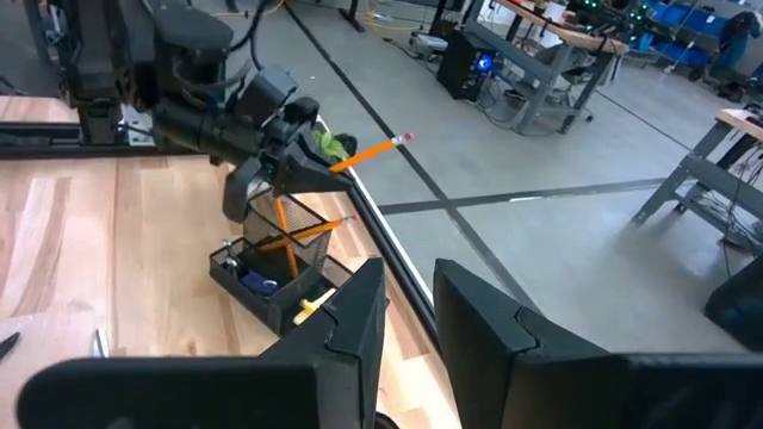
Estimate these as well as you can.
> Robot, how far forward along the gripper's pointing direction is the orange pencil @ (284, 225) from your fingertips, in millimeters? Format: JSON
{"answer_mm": 352}
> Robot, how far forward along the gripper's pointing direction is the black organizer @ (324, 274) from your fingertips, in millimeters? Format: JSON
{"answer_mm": 375}
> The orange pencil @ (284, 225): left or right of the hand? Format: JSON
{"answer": "left"}
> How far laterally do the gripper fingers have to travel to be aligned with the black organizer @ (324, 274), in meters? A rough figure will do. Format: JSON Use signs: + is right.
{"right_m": -0.09}
